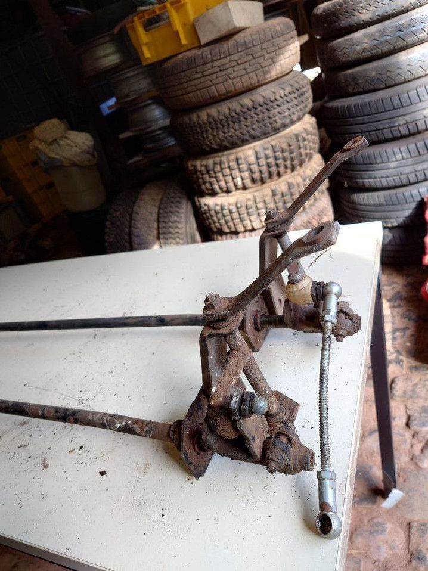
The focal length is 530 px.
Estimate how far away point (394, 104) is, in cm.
200.1
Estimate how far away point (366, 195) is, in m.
2.234
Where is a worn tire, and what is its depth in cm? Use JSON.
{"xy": [229, 65], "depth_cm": 203.8}
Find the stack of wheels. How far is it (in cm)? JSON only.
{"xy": [245, 129], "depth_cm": 214.8}
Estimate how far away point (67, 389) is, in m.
1.331
